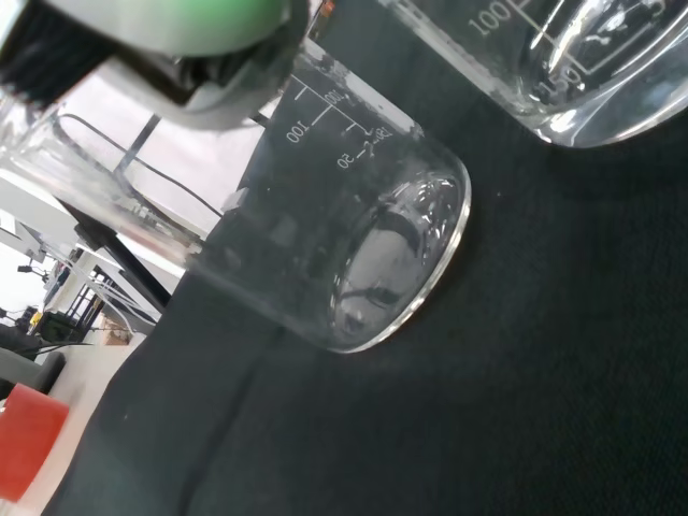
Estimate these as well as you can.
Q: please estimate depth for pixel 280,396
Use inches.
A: Approx. 7.8 inches.
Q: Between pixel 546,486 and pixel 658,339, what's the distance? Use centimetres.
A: Approx. 2.7 centimetres.
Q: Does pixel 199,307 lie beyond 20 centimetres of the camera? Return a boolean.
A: True
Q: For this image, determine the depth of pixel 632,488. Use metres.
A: Approx. 0.087 metres.
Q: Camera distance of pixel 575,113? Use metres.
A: Approx. 0.131 metres.
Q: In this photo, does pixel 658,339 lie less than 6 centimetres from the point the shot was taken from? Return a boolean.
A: False
